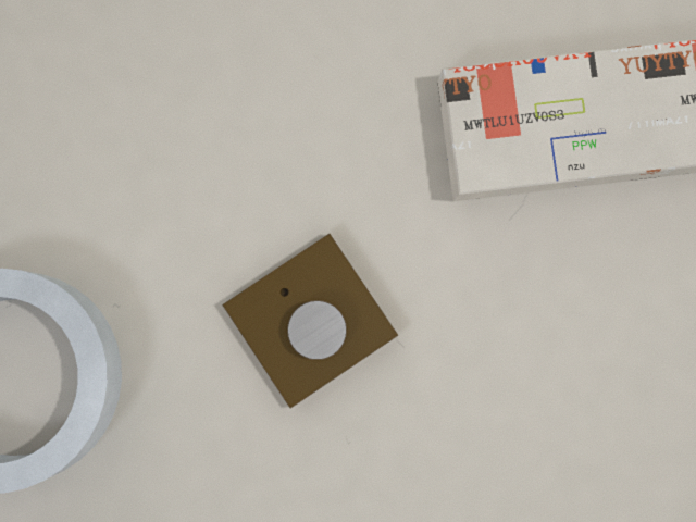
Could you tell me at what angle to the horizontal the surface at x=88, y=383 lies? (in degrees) about 0°
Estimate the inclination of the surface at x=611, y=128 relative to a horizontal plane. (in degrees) about 0°
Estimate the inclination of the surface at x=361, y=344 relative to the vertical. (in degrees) about 90°
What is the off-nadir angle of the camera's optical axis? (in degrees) about 5°
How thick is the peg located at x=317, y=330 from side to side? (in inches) about 1.1 inches
